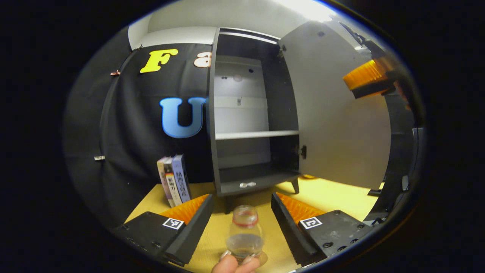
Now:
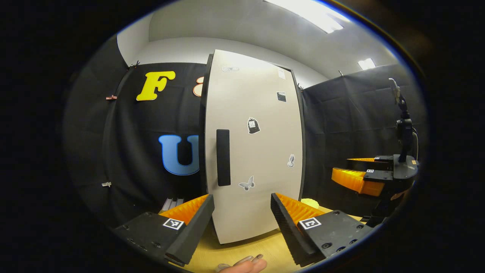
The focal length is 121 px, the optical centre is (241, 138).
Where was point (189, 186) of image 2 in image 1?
[188, 147]
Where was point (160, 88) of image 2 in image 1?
[163, 62]
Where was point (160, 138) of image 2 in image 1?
[161, 102]
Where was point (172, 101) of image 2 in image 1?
[174, 71]
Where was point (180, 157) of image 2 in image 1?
[180, 118]
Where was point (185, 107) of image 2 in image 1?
[187, 76]
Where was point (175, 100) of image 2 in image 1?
[177, 70]
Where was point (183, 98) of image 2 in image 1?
[185, 68]
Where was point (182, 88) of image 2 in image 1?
[184, 61]
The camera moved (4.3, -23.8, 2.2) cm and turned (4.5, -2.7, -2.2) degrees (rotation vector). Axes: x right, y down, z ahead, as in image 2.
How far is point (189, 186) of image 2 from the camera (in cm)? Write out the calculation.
Same point in image 1: (188, 147)
Lens distortion: too large to triangulate
Estimated depth ~ 70.7 cm
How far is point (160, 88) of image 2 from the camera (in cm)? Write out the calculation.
Same point in image 1: (163, 62)
Lens distortion: too large to triangulate
Estimated depth ~ 68.0 cm
